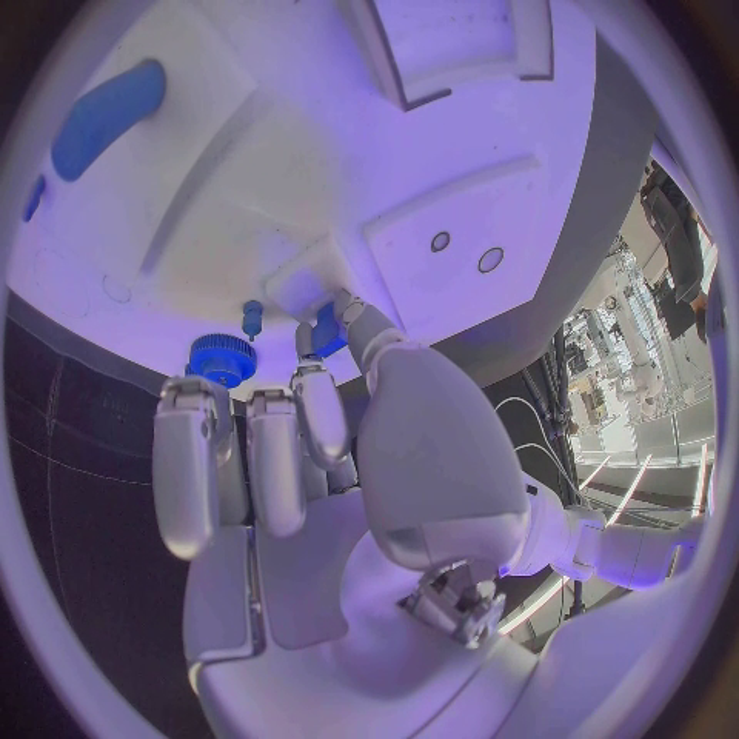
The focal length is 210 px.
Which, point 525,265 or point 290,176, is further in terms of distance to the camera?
point 525,265

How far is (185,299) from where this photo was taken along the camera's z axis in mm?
108

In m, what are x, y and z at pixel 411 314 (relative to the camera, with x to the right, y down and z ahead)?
(0.042, -0.037, 0.174)

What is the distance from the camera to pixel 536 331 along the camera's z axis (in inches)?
11.74

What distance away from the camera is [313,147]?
0.07 metres

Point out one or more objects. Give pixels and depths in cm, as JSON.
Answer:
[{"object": "white task board", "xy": [308, 156], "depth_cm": 7.1}]

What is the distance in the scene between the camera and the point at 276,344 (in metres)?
0.18

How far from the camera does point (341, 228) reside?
105mm

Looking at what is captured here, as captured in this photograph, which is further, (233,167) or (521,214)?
(521,214)

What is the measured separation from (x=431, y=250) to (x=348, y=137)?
0.07m

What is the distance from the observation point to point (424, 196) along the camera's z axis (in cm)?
9.6

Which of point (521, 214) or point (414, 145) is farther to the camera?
point (521, 214)

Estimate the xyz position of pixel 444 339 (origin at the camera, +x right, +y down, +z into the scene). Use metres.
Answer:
(0.095, -0.028, 0.232)

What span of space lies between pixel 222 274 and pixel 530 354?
0.58 m

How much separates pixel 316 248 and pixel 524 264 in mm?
175

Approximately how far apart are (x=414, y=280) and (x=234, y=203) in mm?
118

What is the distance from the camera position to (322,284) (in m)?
0.13

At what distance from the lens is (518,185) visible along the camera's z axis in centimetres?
8.5
